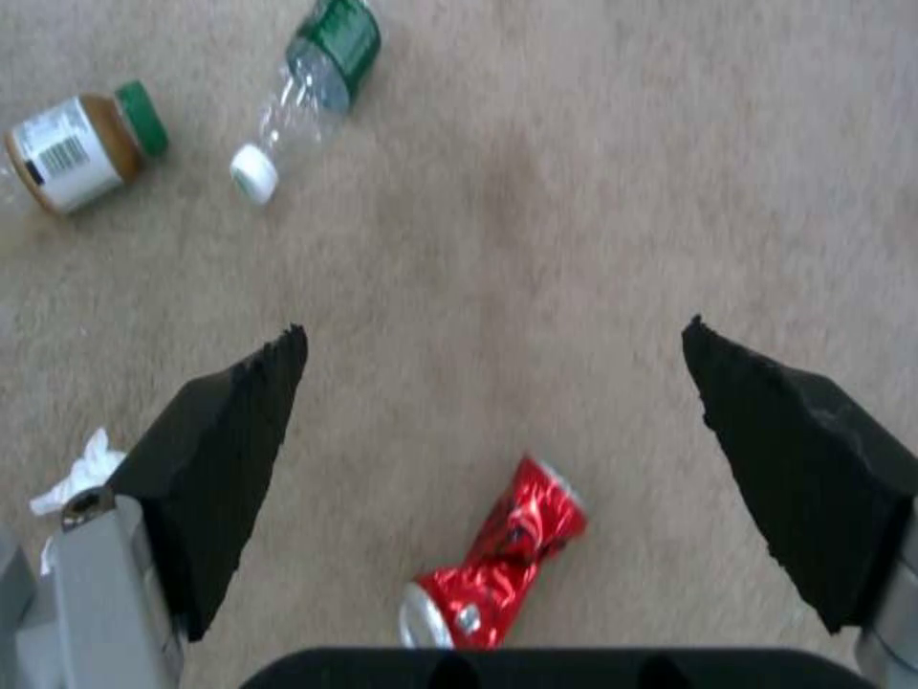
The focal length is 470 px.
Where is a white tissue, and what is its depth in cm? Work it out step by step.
Pixel: (73, 475)
Edges: (47, 514), (109, 447)
Apparent span = √((109 − 47)² + (514 − 447)²) = 91 px
Actual span ≈ 5.6 cm
Depth = focal length × actual span / apparent span = 470 × 5.6 / 91 = 28.9 cm
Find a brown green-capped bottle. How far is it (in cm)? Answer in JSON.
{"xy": [76, 153], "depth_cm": 33.7}
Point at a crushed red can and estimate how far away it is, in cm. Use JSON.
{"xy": [497, 566], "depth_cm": 28.2}
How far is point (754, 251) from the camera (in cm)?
40.7
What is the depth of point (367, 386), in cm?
34.6
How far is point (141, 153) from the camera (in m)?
0.367
